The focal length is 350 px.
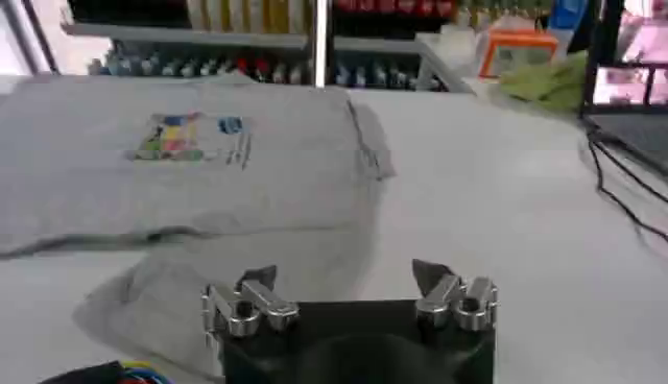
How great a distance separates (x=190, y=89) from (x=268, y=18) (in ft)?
2.695

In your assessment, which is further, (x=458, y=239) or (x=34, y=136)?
(x=34, y=136)

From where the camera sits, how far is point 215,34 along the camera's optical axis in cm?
123.8

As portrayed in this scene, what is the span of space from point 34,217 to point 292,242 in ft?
0.793

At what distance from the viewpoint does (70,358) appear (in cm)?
22.5

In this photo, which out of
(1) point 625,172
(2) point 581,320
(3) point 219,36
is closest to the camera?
(2) point 581,320

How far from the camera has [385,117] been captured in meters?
0.565

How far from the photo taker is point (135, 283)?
271mm

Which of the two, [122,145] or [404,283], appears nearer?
[404,283]

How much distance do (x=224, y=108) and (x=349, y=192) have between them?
26.8 cm

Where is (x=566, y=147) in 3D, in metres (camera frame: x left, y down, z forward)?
(-0.357, -0.080, 0.536)

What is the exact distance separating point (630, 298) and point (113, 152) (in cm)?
55.9

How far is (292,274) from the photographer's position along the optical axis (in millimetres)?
294

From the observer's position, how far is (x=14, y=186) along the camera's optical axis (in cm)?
34.7

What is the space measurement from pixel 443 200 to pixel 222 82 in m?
0.446

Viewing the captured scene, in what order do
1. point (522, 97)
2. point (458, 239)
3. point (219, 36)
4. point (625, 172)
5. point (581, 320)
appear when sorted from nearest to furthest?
point (581, 320) → point (458, 239) → point (625, 172) → point (522, 97) → point (219, 36)

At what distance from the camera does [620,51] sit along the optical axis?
565 millimetres

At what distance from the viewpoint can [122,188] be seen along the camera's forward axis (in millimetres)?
361

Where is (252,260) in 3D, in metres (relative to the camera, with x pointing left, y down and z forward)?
(0.076, 0.055, 0.307)

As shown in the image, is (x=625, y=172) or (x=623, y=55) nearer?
(x=625, y=172)

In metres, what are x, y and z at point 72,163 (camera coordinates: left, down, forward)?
(0.300, -0.040, 0.386)

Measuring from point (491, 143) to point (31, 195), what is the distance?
573mm

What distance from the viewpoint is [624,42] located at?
55.8cm
